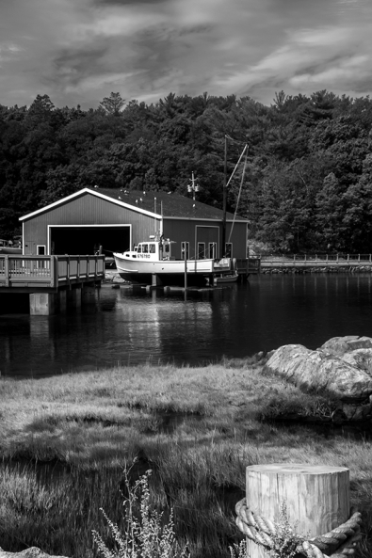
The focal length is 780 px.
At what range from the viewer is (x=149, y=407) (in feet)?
41.5

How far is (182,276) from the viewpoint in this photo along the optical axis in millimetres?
51457

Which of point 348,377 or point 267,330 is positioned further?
point 267,330

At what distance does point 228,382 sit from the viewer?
14795 mm

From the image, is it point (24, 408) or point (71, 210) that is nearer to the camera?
point (24, 408)

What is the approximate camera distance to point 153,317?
33188 mm

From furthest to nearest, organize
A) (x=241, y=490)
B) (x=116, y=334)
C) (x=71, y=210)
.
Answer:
1. (x=71, y=210)
2. (x=116, y=334)
3. (x=241, y=490)

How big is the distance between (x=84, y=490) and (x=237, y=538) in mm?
1945

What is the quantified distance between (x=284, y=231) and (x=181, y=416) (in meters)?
69.1

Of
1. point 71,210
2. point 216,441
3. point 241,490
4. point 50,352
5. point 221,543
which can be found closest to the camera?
point 221,543

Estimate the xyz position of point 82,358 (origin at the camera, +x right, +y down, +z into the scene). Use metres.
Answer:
(-2.79, 2.13, 21.04)

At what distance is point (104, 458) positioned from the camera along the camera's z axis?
947 cm

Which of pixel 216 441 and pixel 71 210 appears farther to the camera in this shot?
pixel 71 210

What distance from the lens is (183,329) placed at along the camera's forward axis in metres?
28.4

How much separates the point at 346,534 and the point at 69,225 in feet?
176

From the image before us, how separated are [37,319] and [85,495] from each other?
77.8 feet

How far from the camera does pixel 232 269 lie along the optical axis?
56.5 meters

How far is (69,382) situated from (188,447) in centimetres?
565

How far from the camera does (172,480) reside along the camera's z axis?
8.52 m

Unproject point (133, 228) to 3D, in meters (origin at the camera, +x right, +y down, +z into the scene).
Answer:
(-3.64, -3.48, 54.74)

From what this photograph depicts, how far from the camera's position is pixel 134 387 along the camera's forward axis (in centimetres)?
1440

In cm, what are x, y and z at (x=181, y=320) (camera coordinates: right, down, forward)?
(-19, 170, 3203)

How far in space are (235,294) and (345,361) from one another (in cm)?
3147
